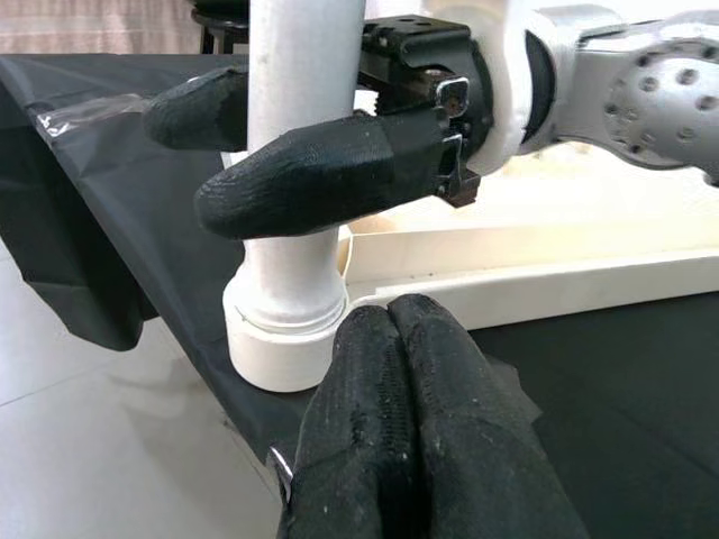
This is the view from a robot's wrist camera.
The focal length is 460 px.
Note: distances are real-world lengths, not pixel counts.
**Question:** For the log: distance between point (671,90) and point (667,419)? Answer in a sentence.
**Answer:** The real-world distance between point (671,90) and point (667,419) is approximately 17.3 centimeters.

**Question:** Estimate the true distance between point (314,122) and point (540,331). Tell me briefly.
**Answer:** The distance from point (314,122) to point (540,331) is 20.1 centimeters.

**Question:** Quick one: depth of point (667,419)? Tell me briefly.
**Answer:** Looking through the camera, point (667,419) is about 24.2 centimeters away.

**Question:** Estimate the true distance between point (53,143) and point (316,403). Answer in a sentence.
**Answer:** Taking depth into account, point (53,143) and point (316,403) are 44.5 centimeters apart.

